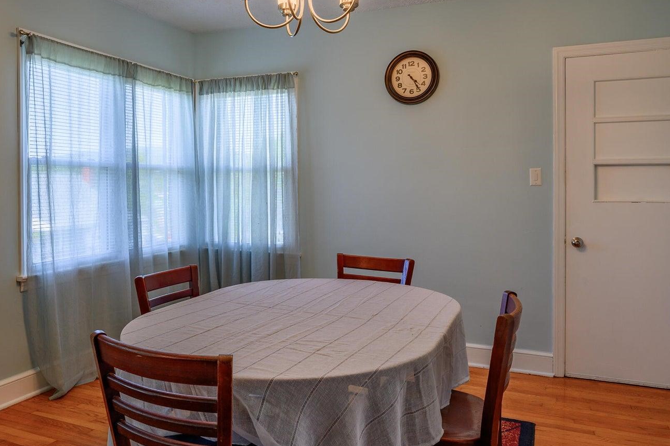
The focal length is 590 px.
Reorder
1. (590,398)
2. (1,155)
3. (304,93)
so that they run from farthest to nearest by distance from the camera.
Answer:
(304,93)
(590,398)
(1,155)

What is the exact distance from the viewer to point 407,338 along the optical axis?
6.09 feet

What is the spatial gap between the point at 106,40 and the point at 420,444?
3.20m

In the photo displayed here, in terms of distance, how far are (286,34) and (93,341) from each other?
10.9ft

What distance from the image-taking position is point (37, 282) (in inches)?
124

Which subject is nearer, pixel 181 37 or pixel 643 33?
pixel 643 33

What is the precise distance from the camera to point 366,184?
422cm

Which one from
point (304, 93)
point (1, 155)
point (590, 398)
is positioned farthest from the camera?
point (304, 93)

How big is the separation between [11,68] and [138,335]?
2.03 meters

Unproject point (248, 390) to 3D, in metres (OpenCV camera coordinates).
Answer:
(-0.22, 0.42, 1.46)

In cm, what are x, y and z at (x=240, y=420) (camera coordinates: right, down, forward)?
(-24, 50, 147)

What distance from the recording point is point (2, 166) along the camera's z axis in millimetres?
2952

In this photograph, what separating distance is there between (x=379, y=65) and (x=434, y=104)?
0.48 m

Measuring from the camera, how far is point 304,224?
4389 millimetres

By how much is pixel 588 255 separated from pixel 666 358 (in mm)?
710

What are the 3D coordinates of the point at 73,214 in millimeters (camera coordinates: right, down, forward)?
(-1575, -51, 3343)

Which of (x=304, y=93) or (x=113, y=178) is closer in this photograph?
(x=113, y=178)

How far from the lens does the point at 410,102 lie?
4067 mm

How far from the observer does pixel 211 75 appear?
4.61 m

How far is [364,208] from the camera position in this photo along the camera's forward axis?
423 centimetres

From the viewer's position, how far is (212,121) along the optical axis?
4491 mm

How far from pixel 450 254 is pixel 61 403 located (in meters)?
2.59
